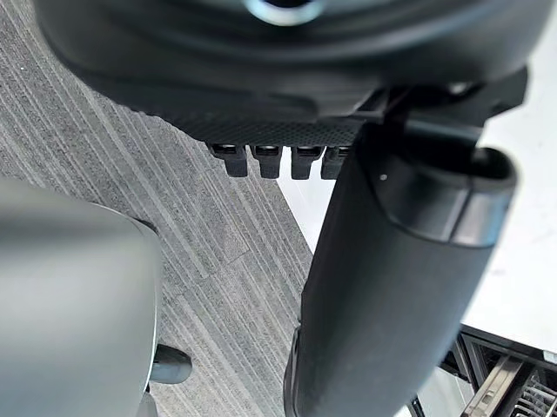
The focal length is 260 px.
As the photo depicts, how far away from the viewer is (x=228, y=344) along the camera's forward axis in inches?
24.98

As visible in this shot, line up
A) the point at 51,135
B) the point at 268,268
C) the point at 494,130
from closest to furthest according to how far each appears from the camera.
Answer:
the point at 494,130
the point at 51,135
the point at 268,268

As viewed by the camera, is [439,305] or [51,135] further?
[51,135]

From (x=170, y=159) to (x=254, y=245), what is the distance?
0.279 meters

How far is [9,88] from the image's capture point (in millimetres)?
453

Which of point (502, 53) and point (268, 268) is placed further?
point (268, 268)

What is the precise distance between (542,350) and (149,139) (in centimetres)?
75.8

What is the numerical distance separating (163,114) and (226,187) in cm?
58.9

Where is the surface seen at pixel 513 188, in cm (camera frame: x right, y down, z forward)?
(3.5, -0.6, 4.1)

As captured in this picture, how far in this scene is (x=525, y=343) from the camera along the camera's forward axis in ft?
1.160

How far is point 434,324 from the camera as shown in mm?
47

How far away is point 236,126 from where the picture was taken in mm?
77

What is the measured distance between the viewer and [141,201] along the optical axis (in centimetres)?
55.1

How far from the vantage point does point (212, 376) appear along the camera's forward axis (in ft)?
2.023

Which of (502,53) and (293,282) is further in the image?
(293,282)

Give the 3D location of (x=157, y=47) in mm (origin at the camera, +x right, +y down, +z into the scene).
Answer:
(-21, -28, 40)

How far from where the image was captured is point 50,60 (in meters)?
0.481

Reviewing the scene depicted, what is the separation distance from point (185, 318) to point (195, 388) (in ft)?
0.544

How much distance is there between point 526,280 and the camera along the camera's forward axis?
30.8cm

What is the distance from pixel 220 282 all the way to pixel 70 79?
0.512 meters

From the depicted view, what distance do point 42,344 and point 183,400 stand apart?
0.565 meters

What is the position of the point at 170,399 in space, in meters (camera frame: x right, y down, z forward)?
(-0.266, 0.388, 0.575)

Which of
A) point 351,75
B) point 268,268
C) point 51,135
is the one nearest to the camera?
point 351,75
